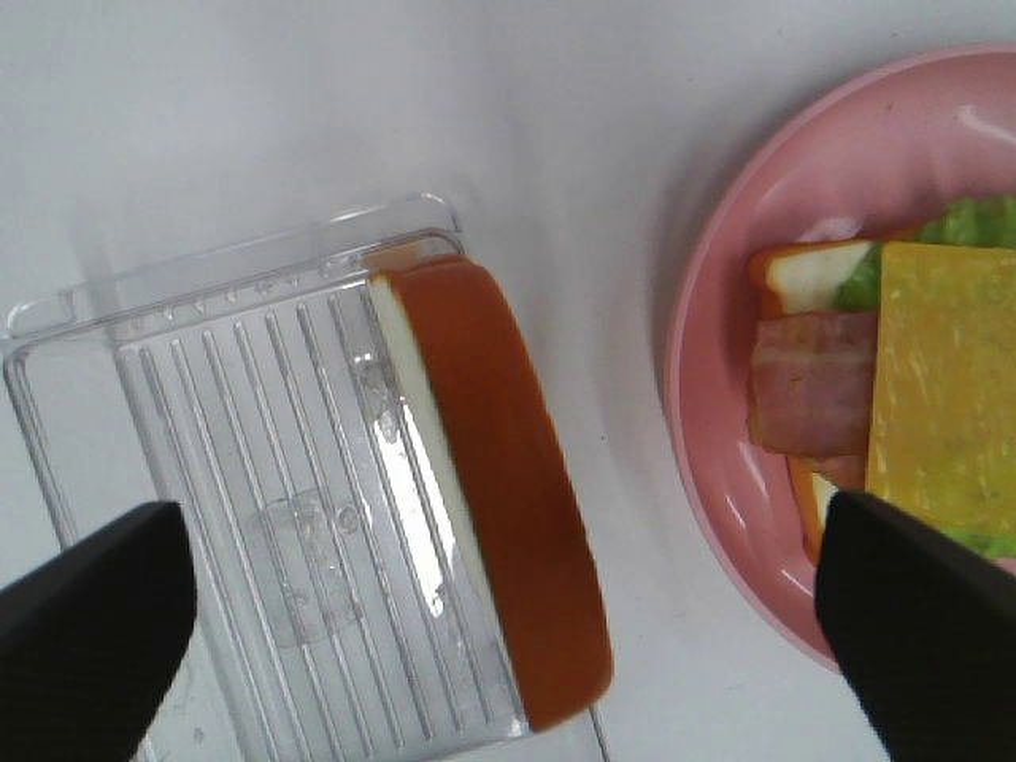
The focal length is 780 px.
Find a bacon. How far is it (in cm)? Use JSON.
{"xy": [813, 357], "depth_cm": 24.1}
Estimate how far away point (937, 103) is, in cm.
26.0
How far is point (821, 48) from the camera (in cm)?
27.2
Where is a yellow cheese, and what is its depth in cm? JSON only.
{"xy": [943, 413], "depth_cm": 24.2}
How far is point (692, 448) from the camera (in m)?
0.258
